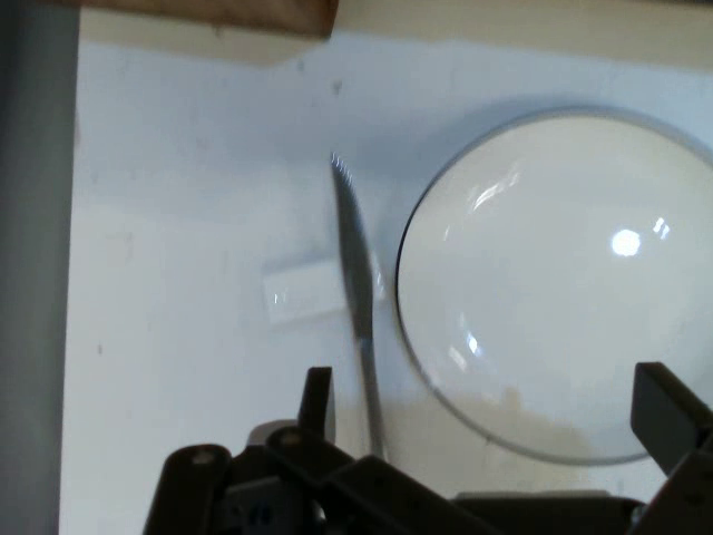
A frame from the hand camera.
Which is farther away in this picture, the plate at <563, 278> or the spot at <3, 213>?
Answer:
spot at <3, 213>
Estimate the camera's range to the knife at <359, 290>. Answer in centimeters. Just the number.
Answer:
39.4
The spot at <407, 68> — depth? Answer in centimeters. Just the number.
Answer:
41.1
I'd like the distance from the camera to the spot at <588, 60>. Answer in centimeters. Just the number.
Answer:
38.6
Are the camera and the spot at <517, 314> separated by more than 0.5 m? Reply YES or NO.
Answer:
NO
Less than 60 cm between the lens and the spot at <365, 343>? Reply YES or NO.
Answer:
YES
